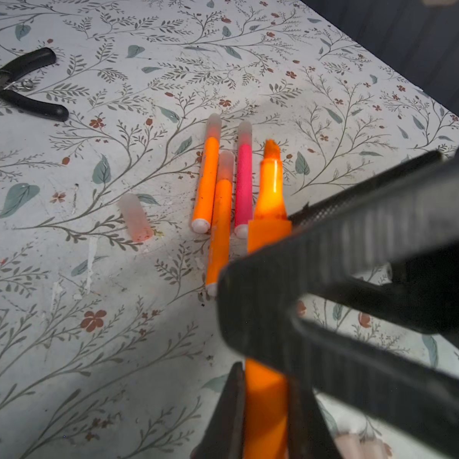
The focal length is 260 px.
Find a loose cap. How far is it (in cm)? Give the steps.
Pixel: (135, 217)
Edges: (125, 193), (144, 241)
Size in pixels = sqrt((144 - 125)^2 + (241 - 193)^2) = 52 px
Real size ≈ 4.2 cm
Depth = focal length * real size / size in pixels = 260 * 4.2 / 52 = 21.0 cm
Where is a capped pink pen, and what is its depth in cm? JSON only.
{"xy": [243, 179], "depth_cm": 24.3}
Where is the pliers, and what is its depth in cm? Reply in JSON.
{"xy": [12, 81], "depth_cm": 25.2}
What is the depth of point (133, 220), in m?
0.203
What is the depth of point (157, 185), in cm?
23.3
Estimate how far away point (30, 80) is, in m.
0.261
